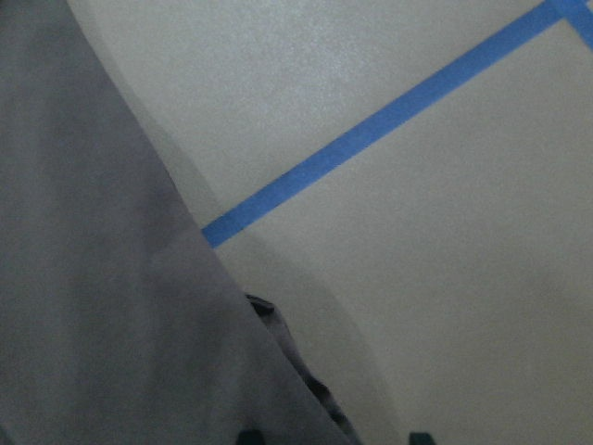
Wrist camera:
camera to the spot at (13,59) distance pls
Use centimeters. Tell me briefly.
It's 20.1 cm away.
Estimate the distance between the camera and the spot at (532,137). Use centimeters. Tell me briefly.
16.5 cm, roughly.
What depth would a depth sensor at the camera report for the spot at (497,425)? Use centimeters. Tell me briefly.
The camera is 15.2 cm from the spot at (497,425).
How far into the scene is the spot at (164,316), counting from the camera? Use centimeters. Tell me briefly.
The spot at (164,316) sits about 17.5 cm away.
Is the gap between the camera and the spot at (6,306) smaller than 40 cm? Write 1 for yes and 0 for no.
1
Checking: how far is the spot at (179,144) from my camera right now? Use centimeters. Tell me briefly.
Looks like 18.7 cm.
